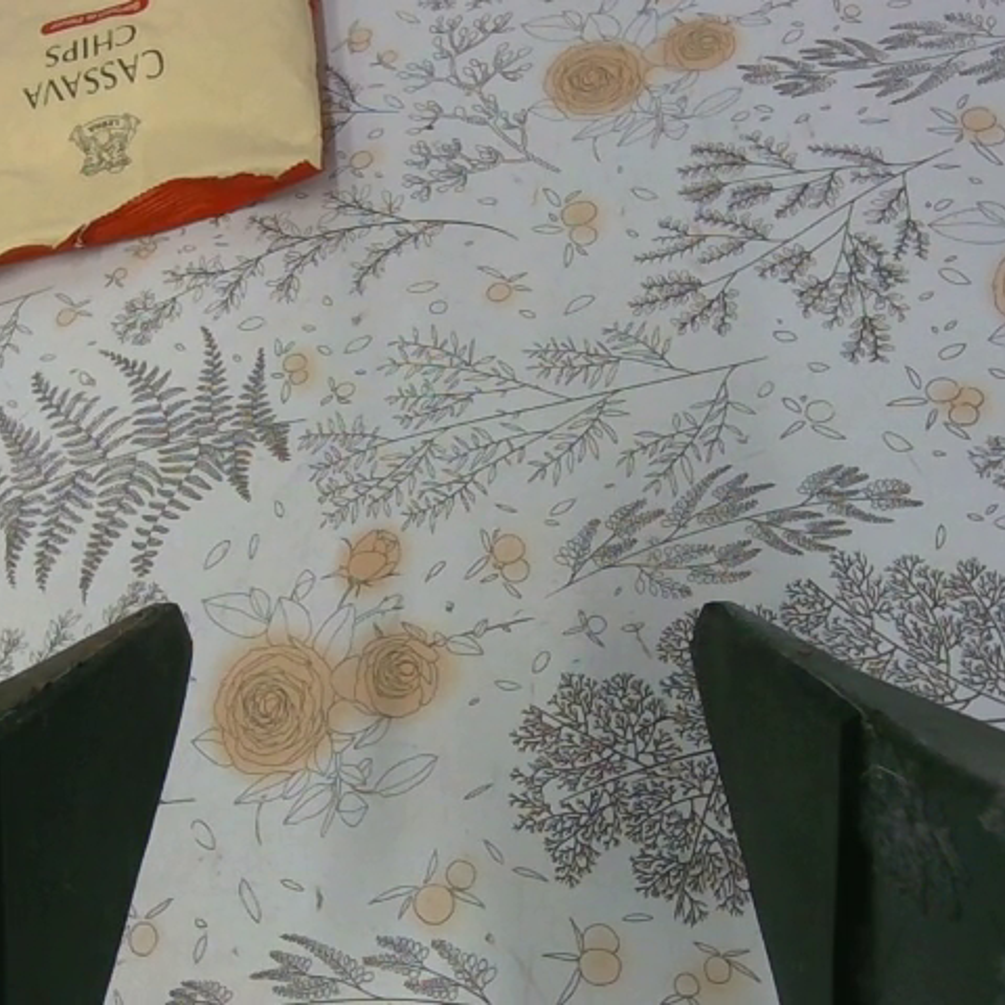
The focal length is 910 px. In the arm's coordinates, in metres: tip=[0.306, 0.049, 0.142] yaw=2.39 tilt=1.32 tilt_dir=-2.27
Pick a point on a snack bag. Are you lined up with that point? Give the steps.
Snack bag: at (103, 126)
Spot straight below the gripper: (546, 757)
Gap right in the image ~ -0.167 m
Gap up in the image ~ 0.261 m
Image right, in the arm's axes = (cos(yaw), sin(yaw)) = (cos(2.39), sin(2.39)) = (-0.731, 0.683)
Image up, in the arm's axes = (-sin(yaw), cos(yaw)) = (-0.683, -0.731)
Move = gap right * image right + gap up * image up = -0.167 * (-0.731, 0.683) + 0.261 * (-0.683, -0.731) = (-0.056, -0.305) m
Goal = tip + move = (0.306, 0.049) + (-0.056, -0.305) = (0.250, -0.256) m
Distance to move = sqrt((-0.056)**2 + (-0.305)**2) = 0.310 m
Lined up (within 0.02 m)? 0.310 >= 0.02, so no
